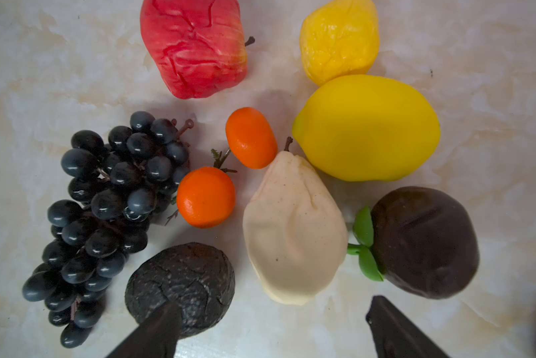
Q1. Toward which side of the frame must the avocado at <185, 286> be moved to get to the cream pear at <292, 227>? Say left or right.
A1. right

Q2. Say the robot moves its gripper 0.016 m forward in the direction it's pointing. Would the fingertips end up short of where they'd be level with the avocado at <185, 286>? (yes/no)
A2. yes

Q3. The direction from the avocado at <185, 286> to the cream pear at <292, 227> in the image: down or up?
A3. up

